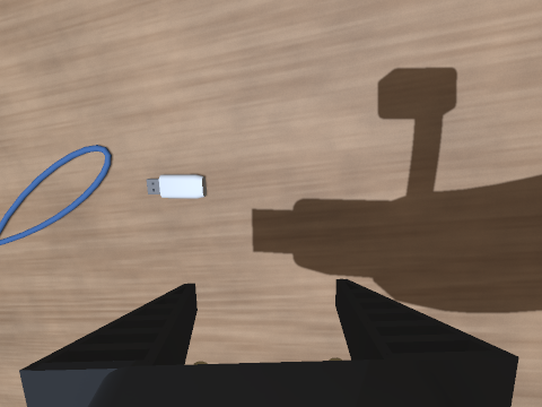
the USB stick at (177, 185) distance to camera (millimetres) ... 291
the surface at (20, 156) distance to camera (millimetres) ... 331
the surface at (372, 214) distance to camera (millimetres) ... 268
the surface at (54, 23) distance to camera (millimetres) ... 294
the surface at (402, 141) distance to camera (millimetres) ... 253
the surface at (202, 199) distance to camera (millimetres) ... 297
